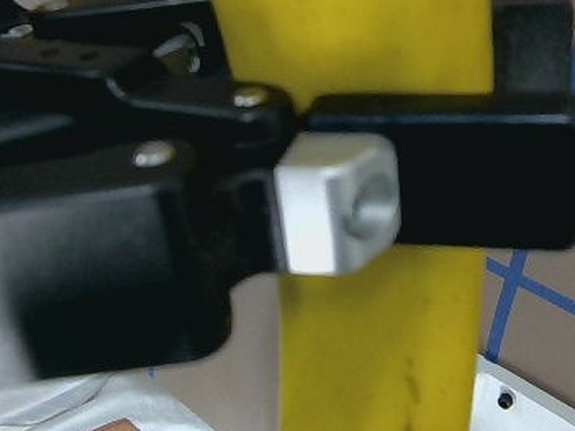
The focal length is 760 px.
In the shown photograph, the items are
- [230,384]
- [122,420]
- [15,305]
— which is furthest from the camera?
[122,420]

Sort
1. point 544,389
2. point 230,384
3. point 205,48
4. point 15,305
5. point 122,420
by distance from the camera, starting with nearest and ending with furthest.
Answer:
point 15,305 → point 205,48 → point 544,389 → point 230,384 → point 122,420

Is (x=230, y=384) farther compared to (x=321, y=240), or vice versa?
(x=230, y=384)

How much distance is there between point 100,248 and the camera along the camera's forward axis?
82mm

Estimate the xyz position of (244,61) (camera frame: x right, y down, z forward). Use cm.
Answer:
(-0.6, -2.2, 10.9)

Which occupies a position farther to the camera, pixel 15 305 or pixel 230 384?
pixel 230 384

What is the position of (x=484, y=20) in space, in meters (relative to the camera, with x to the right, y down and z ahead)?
(0.028, -0.028, 0.106)

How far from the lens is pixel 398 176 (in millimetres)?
101

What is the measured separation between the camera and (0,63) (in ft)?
0.397

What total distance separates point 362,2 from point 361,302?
0.045 m

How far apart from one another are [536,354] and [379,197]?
0.494 m

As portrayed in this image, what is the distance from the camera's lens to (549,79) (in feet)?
0.432

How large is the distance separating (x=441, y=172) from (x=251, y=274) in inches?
1.11

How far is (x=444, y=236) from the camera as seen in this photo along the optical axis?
10.4 centimetres

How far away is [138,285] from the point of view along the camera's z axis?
8.4cm

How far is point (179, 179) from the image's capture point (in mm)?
81

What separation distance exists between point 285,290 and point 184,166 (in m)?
0.046

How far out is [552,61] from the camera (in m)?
0.131

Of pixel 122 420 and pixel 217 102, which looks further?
pixel 122 420

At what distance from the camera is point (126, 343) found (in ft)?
0.284

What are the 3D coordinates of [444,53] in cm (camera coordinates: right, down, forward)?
(2.1, -2.2, 10.1)
